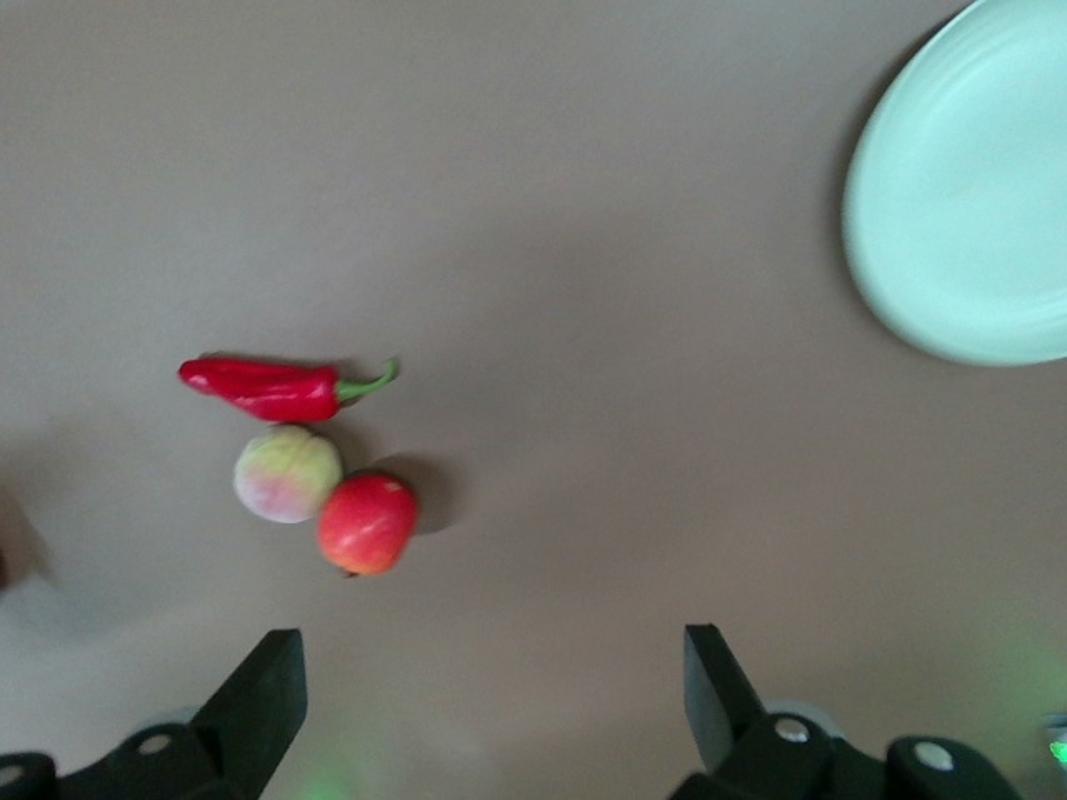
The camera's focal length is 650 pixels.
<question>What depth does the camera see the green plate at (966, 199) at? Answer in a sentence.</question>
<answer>The z-distance from the camera to the green plate at (966, 199) is 392 millimeters.</answer>
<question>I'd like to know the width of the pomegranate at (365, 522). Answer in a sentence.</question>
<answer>A grasp on the pomegranate at (365, 522) requires a jaw opening of about 71 millimeters.</answer>
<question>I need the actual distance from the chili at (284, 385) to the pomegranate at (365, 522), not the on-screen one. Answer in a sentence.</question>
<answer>The real-world distance between the chili at (284, 385) and the pomegranate at (365, 522) is approximately 120 millimeters.</answer>
